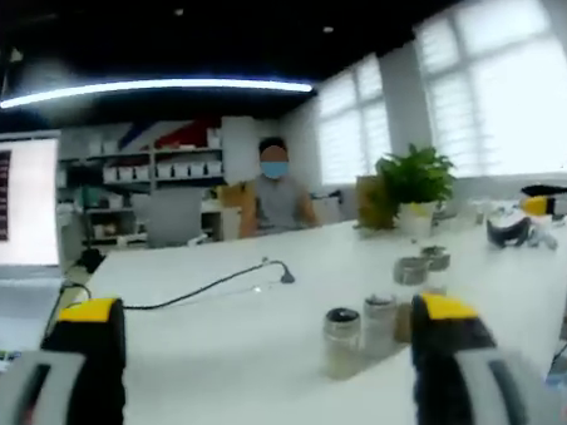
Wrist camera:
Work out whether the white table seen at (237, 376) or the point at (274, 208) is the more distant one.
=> Farther: the point at (274, 208)
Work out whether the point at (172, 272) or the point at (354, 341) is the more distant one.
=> Farther: the point at (172, 272)
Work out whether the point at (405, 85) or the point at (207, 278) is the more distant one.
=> Farther: the point at (405, 85)
